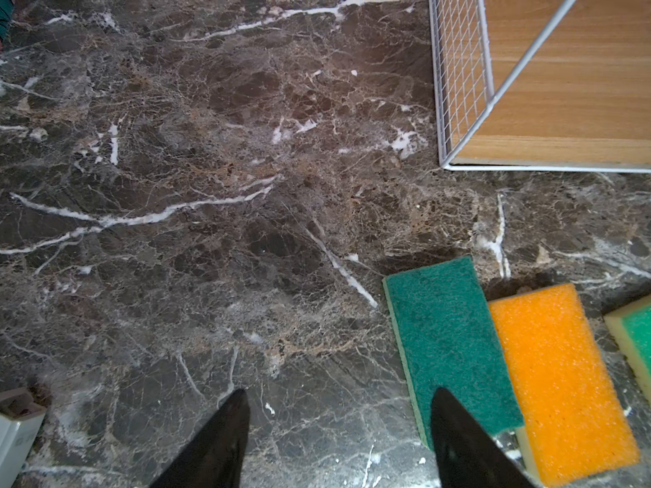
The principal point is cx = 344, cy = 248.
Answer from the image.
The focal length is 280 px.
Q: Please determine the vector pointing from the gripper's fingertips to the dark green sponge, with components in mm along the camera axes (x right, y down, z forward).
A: [79, 16, 112]
